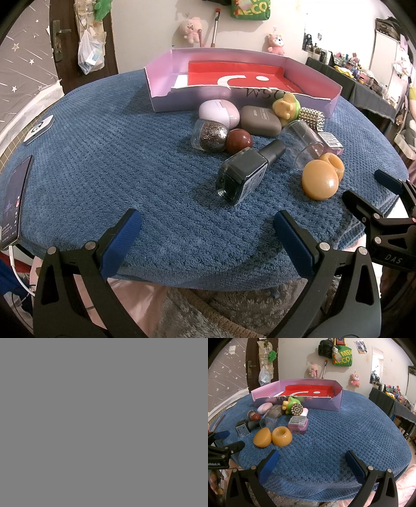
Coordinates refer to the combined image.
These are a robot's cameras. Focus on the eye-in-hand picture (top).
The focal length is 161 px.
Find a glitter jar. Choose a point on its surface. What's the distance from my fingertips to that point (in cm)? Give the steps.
Where the fingertips would meet: pixel (206, 208), depth ≈ 13.1 cm
Glitter jar: pixel (210, 135), depth ≈ 14.4 cm
Forward = object depth - fingertip depth = 14.4 - 13.1 = 1.3 cm
Right of the fingertips ≈ 0.4 cm
Down from the fingertips ≈ -6.2 cm
Straight-line distance = √(forward² + right² + down²) = √(1.3² + 0.4² + (-6.2)²) = 6.3 cm
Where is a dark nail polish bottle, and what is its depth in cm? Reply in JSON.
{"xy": [244, 174], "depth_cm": 9.9}
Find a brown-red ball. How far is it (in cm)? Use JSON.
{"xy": [238, 141], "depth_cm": 14.2}
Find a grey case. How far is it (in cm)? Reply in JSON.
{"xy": [260, 121], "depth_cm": 16.9}
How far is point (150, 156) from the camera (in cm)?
15.5
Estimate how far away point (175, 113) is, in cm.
21.2
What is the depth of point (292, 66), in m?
0.31
